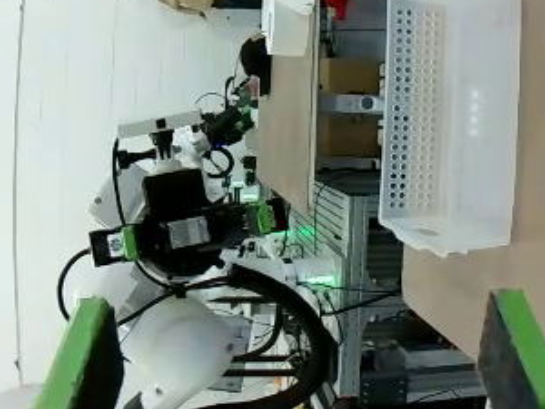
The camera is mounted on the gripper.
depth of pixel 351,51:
3.73 metres
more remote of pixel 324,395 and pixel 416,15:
pixel 324,395
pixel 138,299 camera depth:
0.64 metres
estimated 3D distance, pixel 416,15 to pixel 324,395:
1.42 metres
